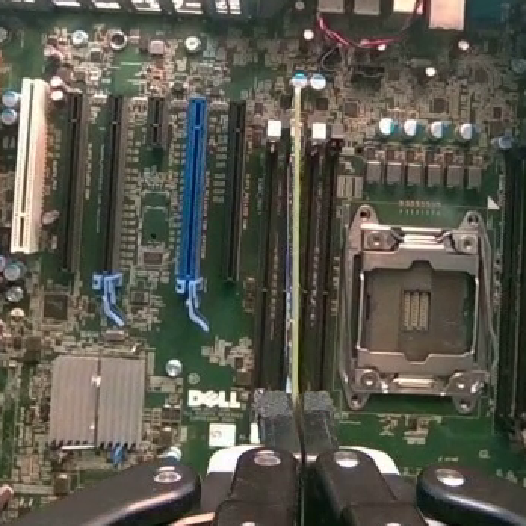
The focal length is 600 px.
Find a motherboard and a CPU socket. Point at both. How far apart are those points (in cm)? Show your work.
Motherboard: pixel (225, 213), depth: about 29.9 cm
CPU socket: pixel (413, 334), depth: about 30.1 cm
Difference across the image: about 11.3 cm
Depth difference = 30.1 - 29.9 = 0.2 cm
Straight-line distance = sqrt(difference across the image^2 + depth difference^2) = sqrt(11.3^2 + 0.2^2) = 11.3 cm
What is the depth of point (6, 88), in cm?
30.4
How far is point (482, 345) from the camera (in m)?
0.302
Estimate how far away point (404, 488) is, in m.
0.090
